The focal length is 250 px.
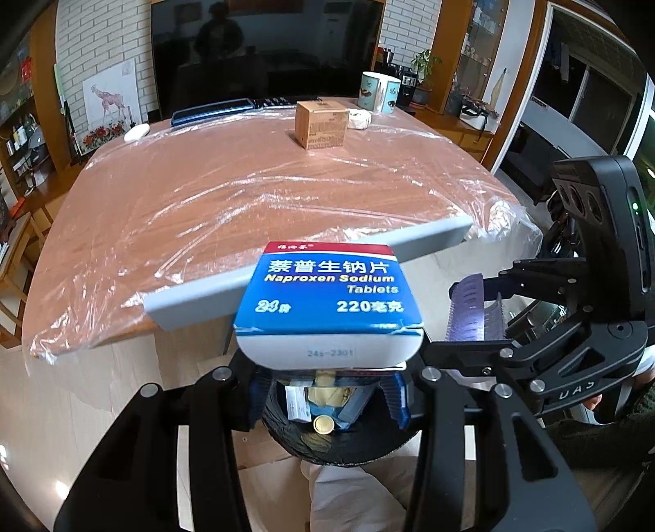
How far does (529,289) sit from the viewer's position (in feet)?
0.471

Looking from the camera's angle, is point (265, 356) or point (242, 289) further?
point (242, 289)

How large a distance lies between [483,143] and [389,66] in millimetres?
1223

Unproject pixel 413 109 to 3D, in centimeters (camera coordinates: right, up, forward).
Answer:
(68.8, 123.2, 158.6)

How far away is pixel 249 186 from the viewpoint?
24.2 cm

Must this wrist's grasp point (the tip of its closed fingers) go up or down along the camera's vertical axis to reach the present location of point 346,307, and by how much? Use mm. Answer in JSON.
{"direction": "up", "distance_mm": 23}

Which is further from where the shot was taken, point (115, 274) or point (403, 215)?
point (403, 215)

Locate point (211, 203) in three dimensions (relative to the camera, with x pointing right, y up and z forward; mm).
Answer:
(-110, 63, 222)

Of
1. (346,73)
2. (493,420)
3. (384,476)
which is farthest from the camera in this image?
(346,73)

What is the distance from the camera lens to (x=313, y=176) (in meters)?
0.264

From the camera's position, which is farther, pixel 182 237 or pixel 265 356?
pixel 182 237

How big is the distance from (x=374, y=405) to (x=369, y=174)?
1.203ft

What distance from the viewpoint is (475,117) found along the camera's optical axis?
5.209 ft

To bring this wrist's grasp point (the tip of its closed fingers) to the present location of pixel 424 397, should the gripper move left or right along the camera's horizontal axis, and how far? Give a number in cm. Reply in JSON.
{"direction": "right", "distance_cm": 3.2}

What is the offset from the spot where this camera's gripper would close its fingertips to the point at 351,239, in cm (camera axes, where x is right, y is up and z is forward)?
(2.3, 5.8, 8.0)

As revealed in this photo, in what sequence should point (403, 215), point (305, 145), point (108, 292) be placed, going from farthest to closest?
point (305, 145), point (403, 215), point (108, 292)

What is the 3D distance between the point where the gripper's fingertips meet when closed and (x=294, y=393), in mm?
289

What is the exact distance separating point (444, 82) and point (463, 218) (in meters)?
2.140

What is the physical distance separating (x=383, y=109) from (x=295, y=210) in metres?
0.388

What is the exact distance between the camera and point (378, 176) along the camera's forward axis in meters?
0.279

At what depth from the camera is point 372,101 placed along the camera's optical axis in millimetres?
433

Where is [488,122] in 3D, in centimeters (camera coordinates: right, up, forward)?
(145.7, 129.3, 161.1)

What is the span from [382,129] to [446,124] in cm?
169.3

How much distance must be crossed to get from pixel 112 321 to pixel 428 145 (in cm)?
48.5

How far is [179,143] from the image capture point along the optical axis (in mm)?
303

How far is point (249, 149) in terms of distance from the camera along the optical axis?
29.3cm

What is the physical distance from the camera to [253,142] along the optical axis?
30.8 centimetres
